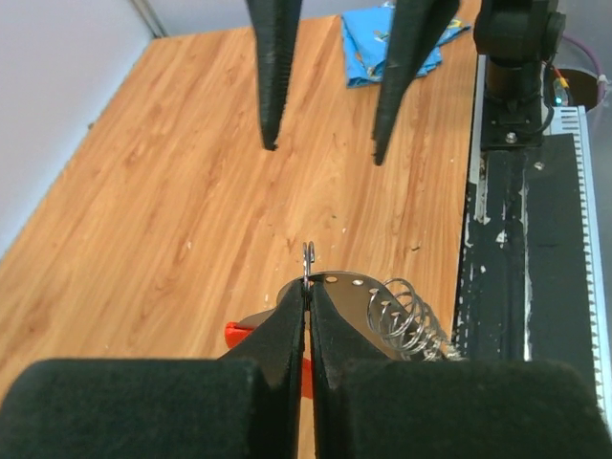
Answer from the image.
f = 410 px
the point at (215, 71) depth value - 31.6 in
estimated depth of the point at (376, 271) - 18.5 in
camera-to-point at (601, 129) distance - 19.2 in
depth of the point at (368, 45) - 26.2 in
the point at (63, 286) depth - 23.7 in
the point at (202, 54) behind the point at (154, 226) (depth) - 9.4 in
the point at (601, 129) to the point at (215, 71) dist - 25.3 in
